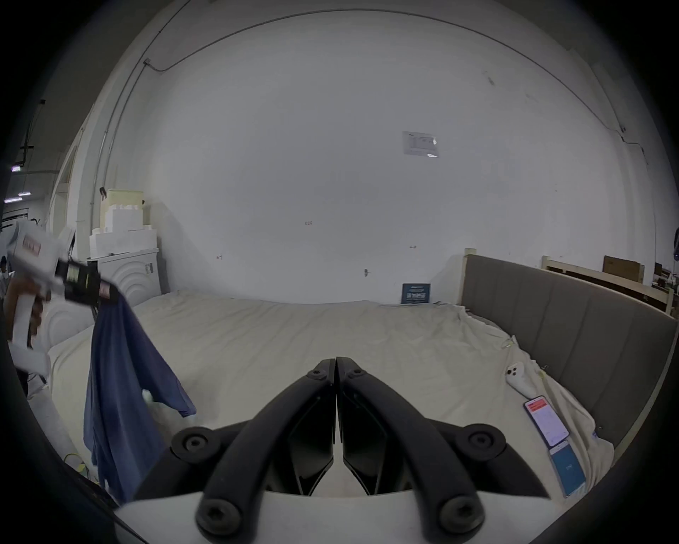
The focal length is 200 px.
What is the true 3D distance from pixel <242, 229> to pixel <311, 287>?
22.6 inches
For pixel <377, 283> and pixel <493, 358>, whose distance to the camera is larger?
pixel <377, 283>
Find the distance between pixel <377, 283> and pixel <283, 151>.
38.9 inches
